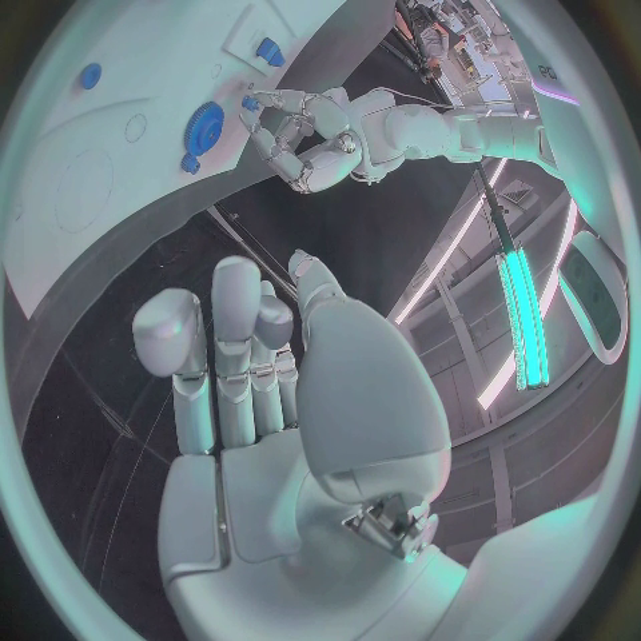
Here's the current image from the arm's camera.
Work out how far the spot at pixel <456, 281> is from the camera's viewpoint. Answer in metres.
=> The depth is 2.380 m.
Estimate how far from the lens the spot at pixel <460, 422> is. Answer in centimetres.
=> Maybe 163.7 cm.
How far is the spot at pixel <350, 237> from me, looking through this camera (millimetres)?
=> It's 1033 mm away.
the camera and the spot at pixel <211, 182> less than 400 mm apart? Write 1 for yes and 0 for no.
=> 1
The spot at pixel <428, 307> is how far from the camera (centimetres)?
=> I'd say 248.4 cm.
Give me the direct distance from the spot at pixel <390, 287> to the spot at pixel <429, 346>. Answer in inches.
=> 70.8 in
